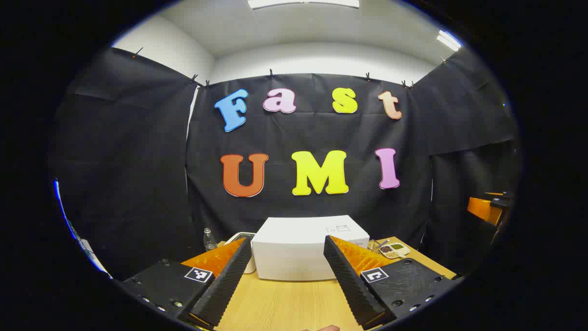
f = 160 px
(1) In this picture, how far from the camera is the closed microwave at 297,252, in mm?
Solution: Roughly 411 mm.
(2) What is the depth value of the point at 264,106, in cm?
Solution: Roughly 95 cm.
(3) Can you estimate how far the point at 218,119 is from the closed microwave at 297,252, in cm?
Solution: Roughly 101 cm.
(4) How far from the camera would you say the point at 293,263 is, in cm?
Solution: Roughly 41 cm.
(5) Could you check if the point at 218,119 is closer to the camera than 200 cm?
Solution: Yes.
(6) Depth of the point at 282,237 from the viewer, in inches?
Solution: Roughly 18 in.
